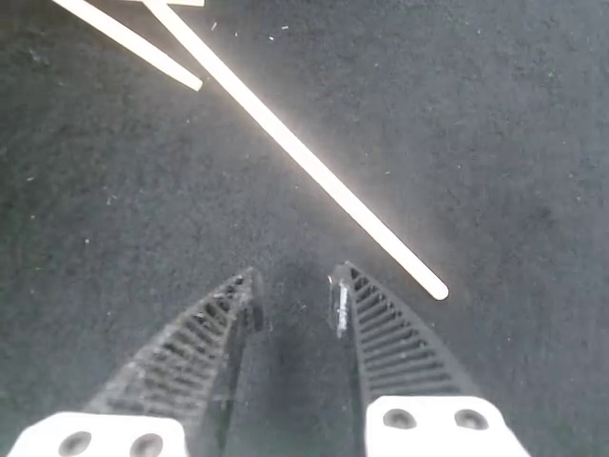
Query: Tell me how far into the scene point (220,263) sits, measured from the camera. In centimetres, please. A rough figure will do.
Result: Around 15 cm.
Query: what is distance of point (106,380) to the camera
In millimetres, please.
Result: Around 135 mm.
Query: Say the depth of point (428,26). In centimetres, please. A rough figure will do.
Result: Around 18 cm.
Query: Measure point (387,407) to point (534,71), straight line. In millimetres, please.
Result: Around 169 mm.
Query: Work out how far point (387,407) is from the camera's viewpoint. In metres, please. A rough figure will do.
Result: Around 0.08 m.
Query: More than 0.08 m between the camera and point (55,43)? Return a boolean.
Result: True
